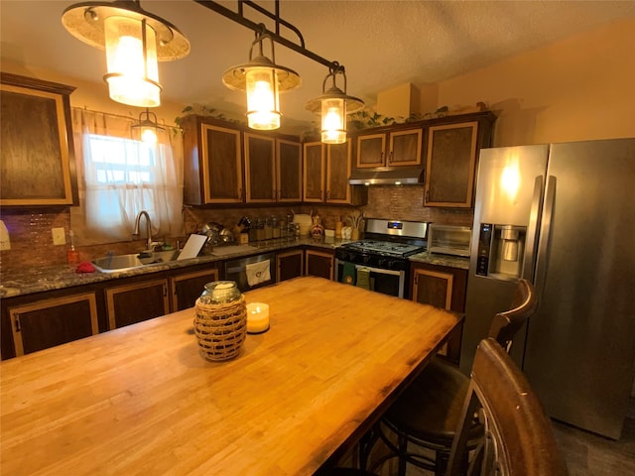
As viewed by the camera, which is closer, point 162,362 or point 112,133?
point 162,362

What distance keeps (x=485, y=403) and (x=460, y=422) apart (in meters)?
0.21

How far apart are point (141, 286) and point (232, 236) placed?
3.87 feet

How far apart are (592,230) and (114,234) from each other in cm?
351

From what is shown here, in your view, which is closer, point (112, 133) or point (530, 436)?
point (530, 436)

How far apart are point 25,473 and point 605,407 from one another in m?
2.73

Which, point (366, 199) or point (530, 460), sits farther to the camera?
point (366, 199)

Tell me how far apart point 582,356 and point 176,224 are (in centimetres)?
341

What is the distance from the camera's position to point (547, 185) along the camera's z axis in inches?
73.8

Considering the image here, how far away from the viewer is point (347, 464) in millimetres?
1631

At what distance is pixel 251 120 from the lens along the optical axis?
3.66 feet

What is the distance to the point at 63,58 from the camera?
2.13 meters

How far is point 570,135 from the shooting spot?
237 cm

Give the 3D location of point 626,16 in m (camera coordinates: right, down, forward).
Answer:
(2.08, -1.49, 2.03)

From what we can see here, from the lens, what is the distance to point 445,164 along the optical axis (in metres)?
2.70

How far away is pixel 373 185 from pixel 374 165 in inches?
15.2

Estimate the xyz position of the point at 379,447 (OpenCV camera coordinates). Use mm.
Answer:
(357, 1210, 1743)

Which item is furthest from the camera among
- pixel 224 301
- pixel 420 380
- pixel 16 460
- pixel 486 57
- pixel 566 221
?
pixel 486 57

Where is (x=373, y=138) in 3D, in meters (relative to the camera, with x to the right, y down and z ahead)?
(0.58, -1.03, 3.14)

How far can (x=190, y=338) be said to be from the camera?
45.2 inches

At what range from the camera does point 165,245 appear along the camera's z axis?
2.92m

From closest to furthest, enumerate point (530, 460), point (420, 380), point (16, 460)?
point (530, 460)
point (16, 460)
point (420, 380)

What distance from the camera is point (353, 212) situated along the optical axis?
147 inches
